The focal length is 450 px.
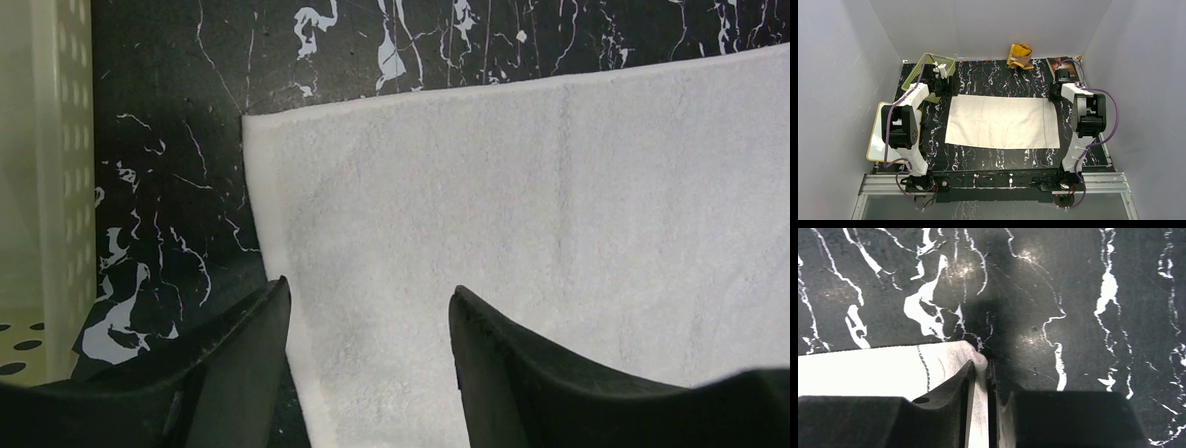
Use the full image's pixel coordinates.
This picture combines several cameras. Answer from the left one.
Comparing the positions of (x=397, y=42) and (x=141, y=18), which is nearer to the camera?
(x=141, y=18)

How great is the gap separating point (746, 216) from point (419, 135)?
285 millimetres

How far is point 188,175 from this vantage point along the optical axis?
197 millimetres

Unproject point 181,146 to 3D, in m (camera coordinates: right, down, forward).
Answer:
(-0.095, -0.034, 0.194)

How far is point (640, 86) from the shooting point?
11.37 inches

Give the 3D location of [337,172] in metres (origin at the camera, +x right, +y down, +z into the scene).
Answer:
(-0.029, -0.026, 0.223)

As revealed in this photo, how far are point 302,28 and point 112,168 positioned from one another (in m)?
0.10

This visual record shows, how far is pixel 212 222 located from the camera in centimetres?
20.4

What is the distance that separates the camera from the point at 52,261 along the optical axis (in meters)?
0.12

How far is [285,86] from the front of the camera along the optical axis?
0.21 meters

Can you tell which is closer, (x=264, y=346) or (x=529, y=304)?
(x=264, y=346)

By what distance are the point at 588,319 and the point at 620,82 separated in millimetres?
155

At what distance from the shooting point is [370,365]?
0.817 feet

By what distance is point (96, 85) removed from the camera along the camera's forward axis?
0.18 metres

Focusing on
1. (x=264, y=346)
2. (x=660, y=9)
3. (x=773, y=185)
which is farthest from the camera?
(x=773, y=185)

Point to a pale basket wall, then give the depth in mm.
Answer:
(58, 138), 116 mm

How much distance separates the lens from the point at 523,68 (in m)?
0.25

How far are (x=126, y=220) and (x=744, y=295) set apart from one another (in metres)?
0.44
